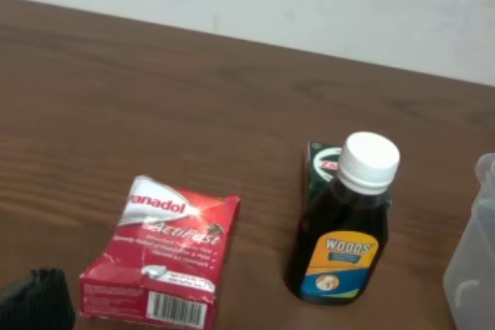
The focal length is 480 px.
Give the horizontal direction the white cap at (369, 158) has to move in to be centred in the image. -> Left.
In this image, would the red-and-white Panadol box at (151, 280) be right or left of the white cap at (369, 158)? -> Left.
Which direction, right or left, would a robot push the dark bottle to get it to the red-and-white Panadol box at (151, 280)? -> Left.
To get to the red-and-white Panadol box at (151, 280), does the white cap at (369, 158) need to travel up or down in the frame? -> Down.
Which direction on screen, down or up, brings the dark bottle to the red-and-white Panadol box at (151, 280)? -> Down.
